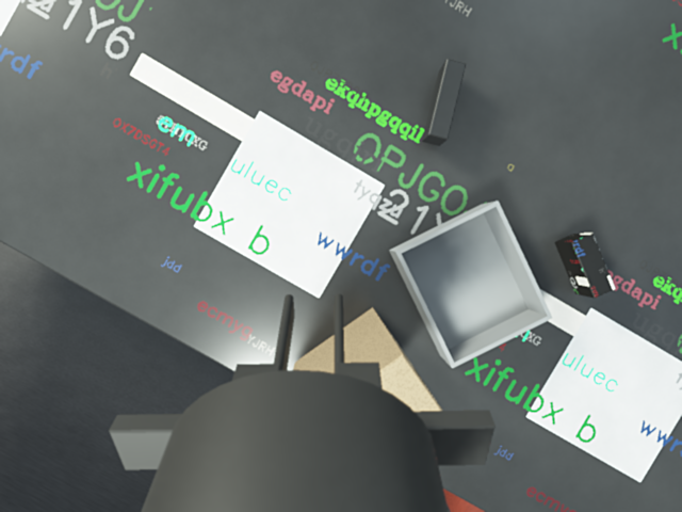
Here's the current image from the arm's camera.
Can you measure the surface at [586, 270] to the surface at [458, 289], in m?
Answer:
0.106
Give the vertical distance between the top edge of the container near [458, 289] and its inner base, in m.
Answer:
0.034
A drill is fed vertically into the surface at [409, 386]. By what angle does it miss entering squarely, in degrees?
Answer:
0
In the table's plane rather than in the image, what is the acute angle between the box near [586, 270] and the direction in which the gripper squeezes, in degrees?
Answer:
67
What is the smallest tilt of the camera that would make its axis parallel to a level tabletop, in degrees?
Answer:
87
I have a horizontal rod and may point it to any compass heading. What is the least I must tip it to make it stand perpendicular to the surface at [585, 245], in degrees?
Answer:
90
